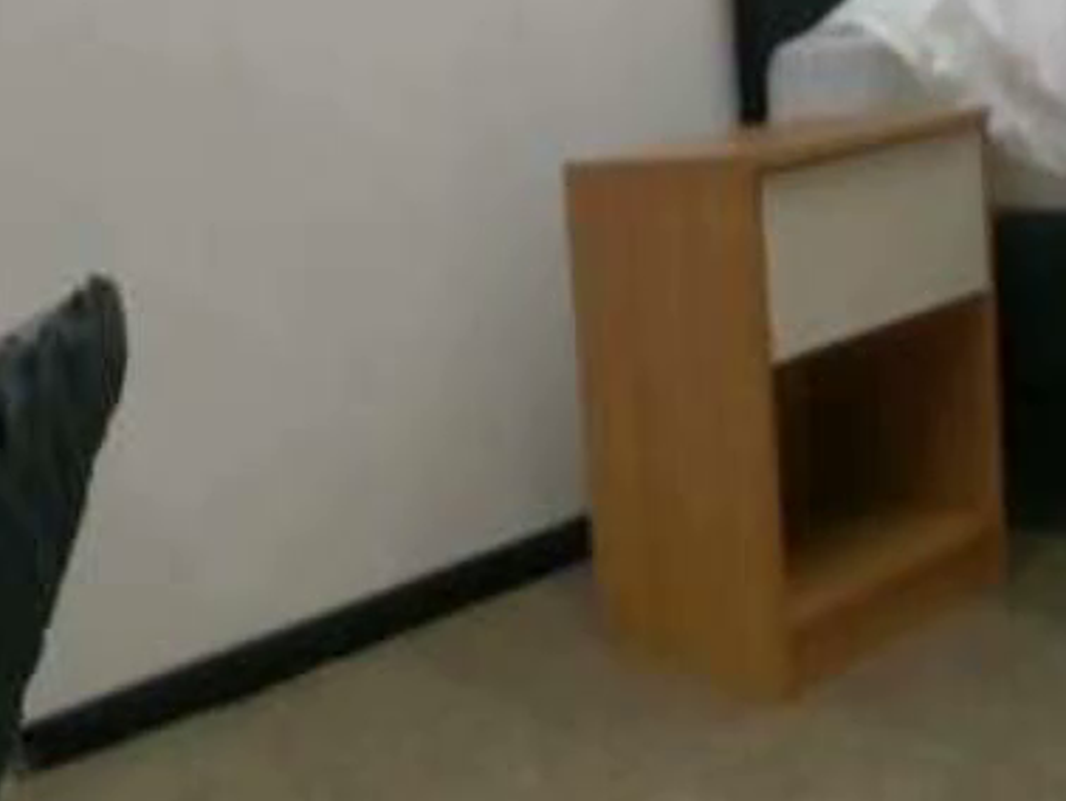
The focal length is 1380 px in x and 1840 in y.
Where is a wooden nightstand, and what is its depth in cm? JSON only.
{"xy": [788, 311], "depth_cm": 135.4}
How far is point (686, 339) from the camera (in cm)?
142.1
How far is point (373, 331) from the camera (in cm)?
165.9
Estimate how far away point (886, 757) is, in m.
1.27
